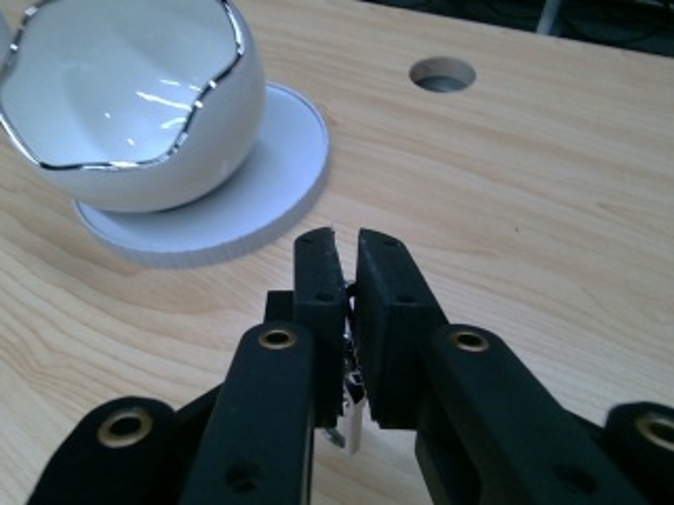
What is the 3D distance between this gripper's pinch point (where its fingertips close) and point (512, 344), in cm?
13.9

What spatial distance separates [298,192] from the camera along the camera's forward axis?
0.27 meters

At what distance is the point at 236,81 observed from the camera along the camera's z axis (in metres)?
0.21

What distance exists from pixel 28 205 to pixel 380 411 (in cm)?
30.4

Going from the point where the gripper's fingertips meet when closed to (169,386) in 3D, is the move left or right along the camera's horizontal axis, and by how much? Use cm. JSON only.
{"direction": "left", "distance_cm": 8.1}

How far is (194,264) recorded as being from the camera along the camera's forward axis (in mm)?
251

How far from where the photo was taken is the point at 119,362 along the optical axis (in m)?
0.22

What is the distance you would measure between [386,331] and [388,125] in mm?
266

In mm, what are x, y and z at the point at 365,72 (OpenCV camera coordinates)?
(22, -143, 364)

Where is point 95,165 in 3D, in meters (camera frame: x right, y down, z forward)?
(-0.111, -0.040, 0.203)

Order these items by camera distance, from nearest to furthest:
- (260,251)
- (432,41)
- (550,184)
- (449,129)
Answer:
(260,251)
(550,184)
(449,129)
(432,41)

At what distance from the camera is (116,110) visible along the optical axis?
0.894 ft

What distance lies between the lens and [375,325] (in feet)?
0.28

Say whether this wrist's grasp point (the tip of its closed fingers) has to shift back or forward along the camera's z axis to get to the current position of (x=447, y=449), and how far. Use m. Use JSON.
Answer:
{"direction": "back", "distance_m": 0.041}

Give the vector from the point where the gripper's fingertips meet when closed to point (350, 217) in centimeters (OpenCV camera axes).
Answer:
(0.6, -2.7, 15.9)

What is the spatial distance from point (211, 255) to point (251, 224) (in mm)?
28

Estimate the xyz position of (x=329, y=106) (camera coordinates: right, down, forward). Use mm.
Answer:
(-6, -109, 340)

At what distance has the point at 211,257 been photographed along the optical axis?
250mm

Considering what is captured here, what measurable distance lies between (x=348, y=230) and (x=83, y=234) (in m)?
0.16

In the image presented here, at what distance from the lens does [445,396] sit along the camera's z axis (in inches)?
2.69

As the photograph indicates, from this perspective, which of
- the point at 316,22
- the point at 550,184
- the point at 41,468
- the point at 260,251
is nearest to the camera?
the point at 41,468

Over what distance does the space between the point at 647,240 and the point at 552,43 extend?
0.662ft

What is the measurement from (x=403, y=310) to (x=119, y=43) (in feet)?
0.91

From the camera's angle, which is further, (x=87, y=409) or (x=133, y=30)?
(x=133, y=30)

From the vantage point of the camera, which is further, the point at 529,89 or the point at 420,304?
the point at 529,89

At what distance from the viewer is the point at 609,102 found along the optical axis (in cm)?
32.7
